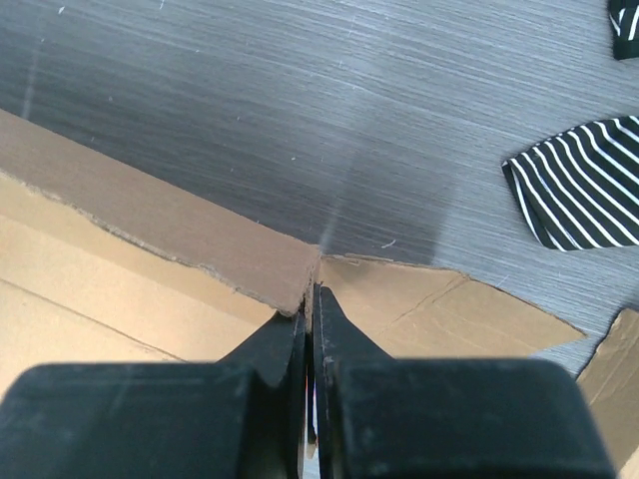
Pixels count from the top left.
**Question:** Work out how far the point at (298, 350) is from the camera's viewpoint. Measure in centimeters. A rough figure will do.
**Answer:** 9 centimeters

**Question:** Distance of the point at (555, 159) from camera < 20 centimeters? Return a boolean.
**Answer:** False

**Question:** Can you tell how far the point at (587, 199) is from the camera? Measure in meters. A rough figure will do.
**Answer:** 0.29 meters

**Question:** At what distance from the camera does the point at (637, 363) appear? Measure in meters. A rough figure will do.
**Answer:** 0.29 meters

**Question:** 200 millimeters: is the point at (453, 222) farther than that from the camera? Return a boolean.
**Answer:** True

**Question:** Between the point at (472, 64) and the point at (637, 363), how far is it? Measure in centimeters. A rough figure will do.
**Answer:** 25 centimeters

